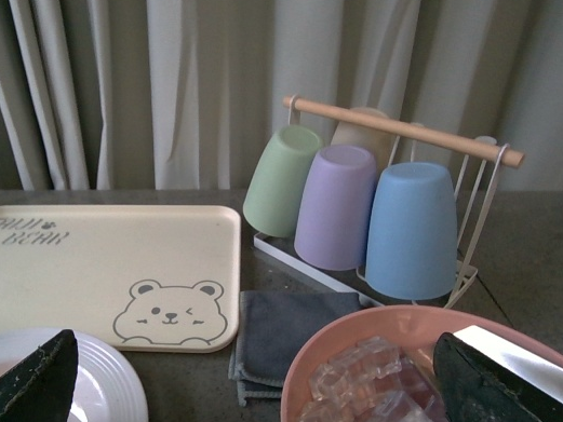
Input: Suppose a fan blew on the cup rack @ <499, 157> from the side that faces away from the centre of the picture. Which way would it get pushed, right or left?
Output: left
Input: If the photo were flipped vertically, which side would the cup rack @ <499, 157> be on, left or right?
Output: right
